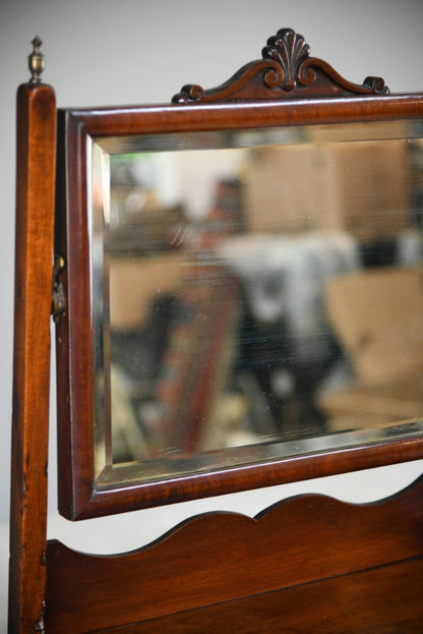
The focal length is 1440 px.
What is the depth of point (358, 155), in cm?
172.4
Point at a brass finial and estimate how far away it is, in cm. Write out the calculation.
Location: (36, 61)
Opposite edges: (35, 82), (37, 36)
Span in the image = sqrt((37 - 35)**2 + (82 - 36)**2) = 46 px
Physical span ~ 5.0 cm
Depth = focal length * physical span / span in the image = 1440 * 5.0 / 46 = 156.5 cm
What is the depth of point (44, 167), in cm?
153.1
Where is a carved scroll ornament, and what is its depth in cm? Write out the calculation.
Location: (282, 77)
Opposite edges: (182, 88), (379, 77)
Span in the image = sqrt((379 - 182)**2 + (88 - 77)**2) = 197 px
Physical span ~ 23.0 cm
Depth = focal length * physical span / span in the image = 1440 * 23.0 / 197 = 168.1 cm
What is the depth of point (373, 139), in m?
1.729
